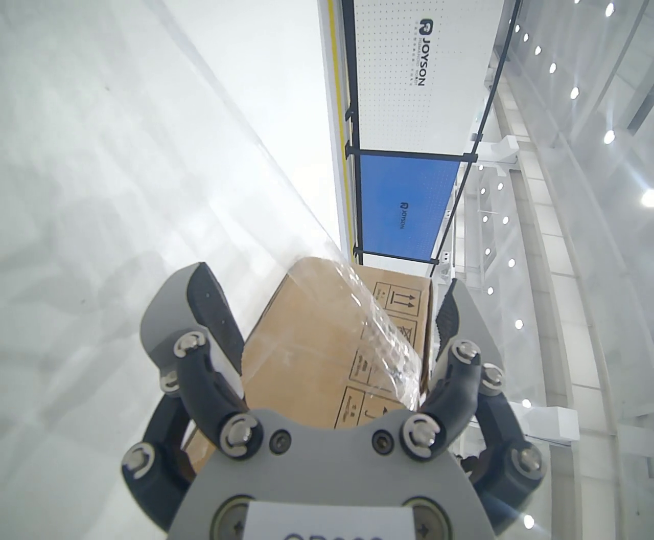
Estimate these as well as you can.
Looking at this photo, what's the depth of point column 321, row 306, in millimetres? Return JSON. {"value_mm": 261}
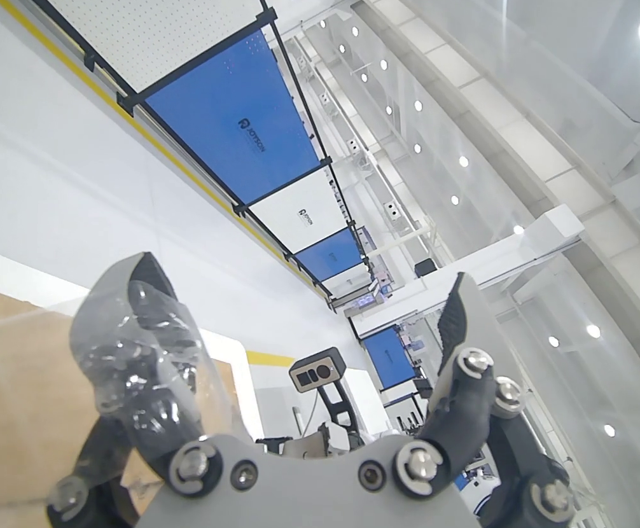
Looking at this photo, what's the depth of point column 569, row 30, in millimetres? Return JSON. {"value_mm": 6269}
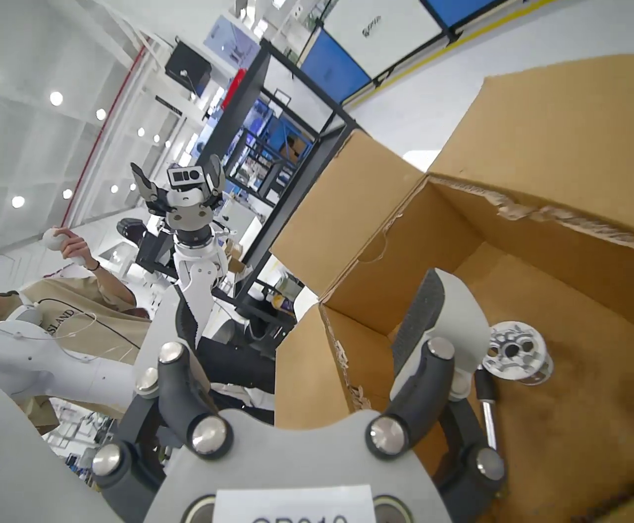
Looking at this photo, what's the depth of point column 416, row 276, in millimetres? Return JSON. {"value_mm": 369}
